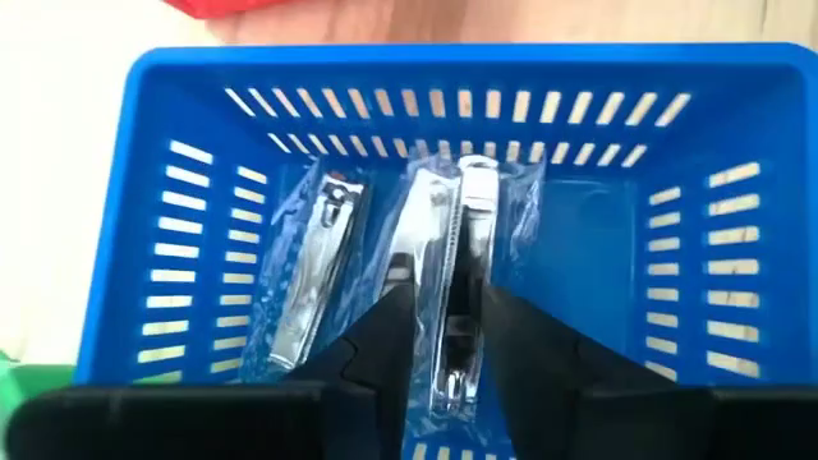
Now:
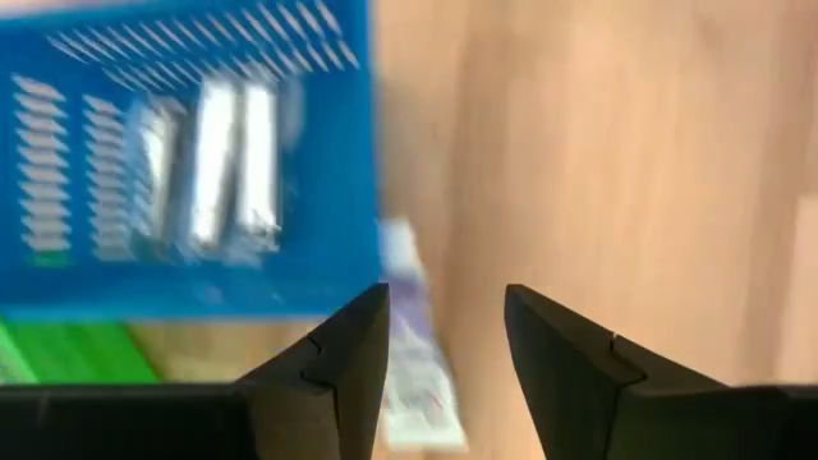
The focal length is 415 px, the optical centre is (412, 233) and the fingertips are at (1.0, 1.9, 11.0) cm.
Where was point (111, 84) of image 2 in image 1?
[272, 153]
